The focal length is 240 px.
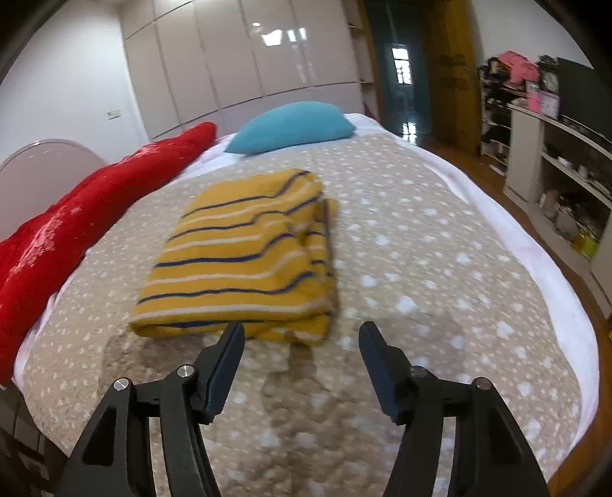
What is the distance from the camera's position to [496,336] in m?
0.152

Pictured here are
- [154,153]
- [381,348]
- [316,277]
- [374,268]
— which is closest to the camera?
[381,348]

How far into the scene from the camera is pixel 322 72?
161.7cm

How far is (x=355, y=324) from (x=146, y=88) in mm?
2740

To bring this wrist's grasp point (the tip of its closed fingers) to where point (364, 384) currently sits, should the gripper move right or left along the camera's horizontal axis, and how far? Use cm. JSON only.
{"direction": "right", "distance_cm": 4.7}

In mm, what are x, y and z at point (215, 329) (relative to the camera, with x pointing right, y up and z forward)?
(-81, -66, 203)

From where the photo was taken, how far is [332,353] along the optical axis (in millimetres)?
186

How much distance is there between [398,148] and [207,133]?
3.497 feet

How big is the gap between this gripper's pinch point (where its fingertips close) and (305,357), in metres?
0.076

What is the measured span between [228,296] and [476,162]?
2452 millimetres

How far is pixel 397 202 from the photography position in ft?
1.106

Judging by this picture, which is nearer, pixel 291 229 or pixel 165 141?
pixel 291 229

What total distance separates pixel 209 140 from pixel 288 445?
4.483 ft

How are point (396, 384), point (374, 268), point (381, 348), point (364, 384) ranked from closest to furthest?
point (396, 384) < point (381, 348) < point (364, 384) < point (374, 268)

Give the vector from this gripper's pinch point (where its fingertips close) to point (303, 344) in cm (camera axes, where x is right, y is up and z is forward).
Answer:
(0.0, -3.8, 7.0)

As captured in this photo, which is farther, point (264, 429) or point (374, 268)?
point (374, 268)

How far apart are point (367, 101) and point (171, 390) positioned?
2.799 m

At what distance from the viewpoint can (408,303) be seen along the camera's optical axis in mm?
203

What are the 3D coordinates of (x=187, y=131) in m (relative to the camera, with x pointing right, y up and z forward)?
(-0.621, 0.694, 1.027)

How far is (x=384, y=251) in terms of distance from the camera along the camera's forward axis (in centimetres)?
26.5

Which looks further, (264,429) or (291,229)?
(291,229)

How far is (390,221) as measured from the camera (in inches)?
12.03

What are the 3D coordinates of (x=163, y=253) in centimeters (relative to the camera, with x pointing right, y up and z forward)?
(-17.0, 0.8, 25.2)

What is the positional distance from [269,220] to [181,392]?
0.630 ft

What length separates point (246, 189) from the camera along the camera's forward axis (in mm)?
304

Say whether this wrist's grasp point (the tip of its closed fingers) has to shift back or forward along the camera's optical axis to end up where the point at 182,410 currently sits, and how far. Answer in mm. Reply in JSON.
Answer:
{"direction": "back", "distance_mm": 76}

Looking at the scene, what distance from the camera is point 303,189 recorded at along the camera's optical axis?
0.948 ft
